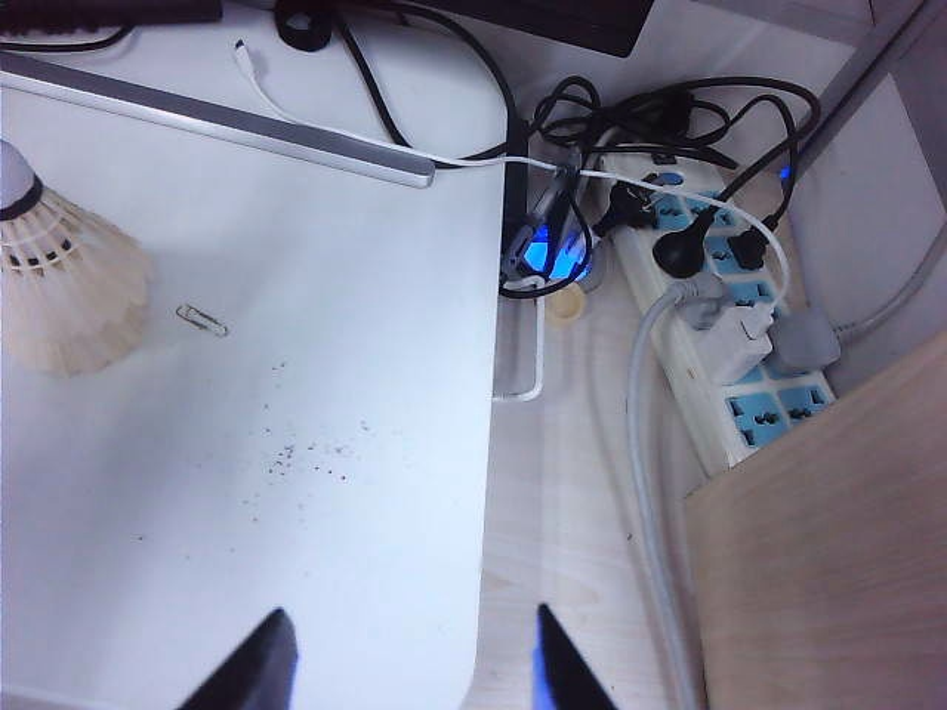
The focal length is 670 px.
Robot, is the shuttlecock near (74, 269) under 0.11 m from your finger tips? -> No.
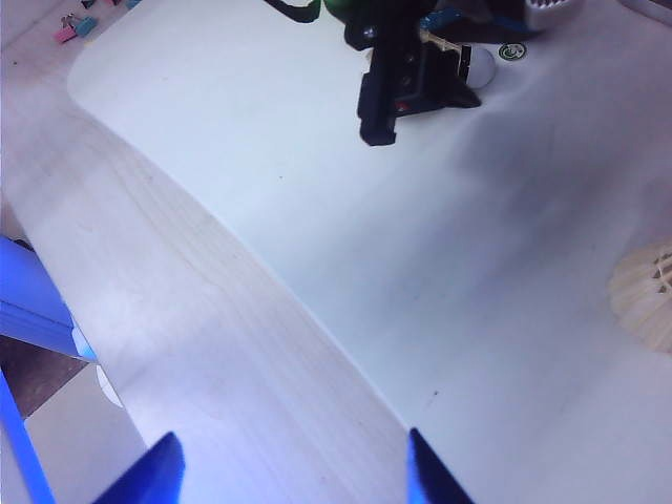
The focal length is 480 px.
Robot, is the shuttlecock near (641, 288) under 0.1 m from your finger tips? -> No.
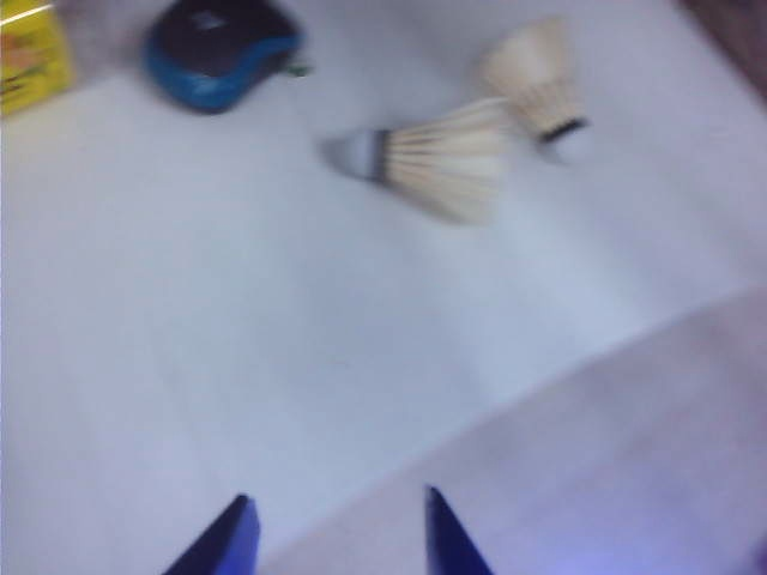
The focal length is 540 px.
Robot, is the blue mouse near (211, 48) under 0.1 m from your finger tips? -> No.
